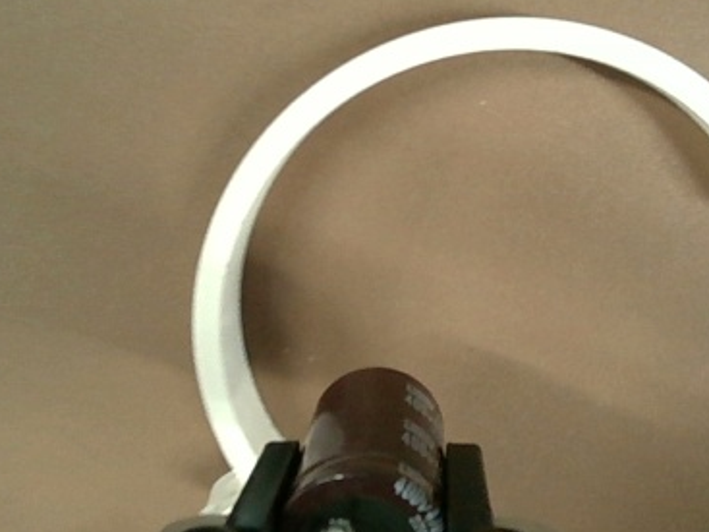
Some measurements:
Query: From the camera's point of view, which is nearer: the clip at column 238, row 266 or the spot at pixel column 387, row 445?
a) the clip at column 238, row 266
b) the spot at pixel column 387, row 445
Result: b)
Query: In this picture, how far from the camera is the capacitor at column 368, row 488?
a) 2.7 inches
b) 9.2 inches
c) 5.0 inches
Result: c)
Query: Please identify which of the spot at pixel column 43, row 442 and the spot at pixel column 532, row 175 is nearest the camera.
a) the spot at pixel column 532, row 175
b) the spot at pixel column 43, row 442
Result: a)
Query: Along the viewing direction, how far away is the spot at pixel column 539, row 467?
a) 8.6 inches
b) 17.3 inches
c) 71.0 inches
d) 35.1 inches
Result: a)
Query: What's the straight distance from the spot at pixel column 43, row 442 over to the capacitor at column 368, row 488?
a) 3.8 inches
b) 8.3 inches
c) 5.6 inches
d) 2.5 inches
Result: c)
